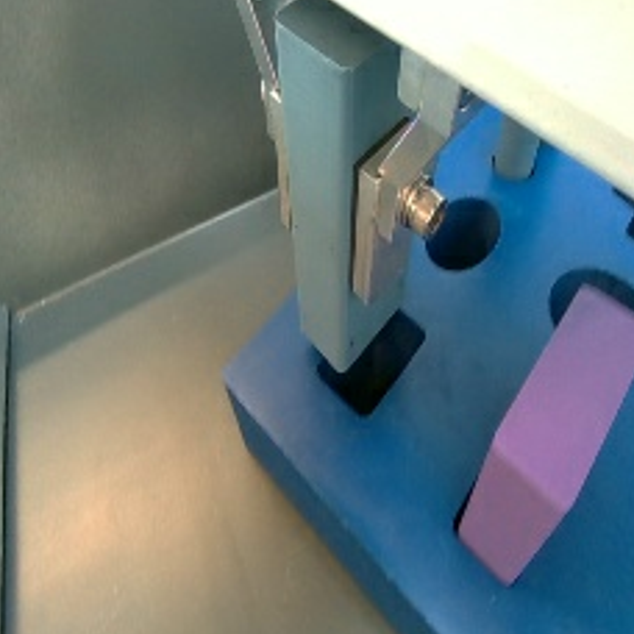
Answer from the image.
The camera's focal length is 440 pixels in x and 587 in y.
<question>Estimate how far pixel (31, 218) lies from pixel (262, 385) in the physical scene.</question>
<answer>~18.7cm</answer>
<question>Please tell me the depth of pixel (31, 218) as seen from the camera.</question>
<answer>~26.6cm</answer>
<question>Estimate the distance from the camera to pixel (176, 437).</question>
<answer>~22.8cm</answer>
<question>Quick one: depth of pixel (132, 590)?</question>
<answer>~19.3cm</answer>
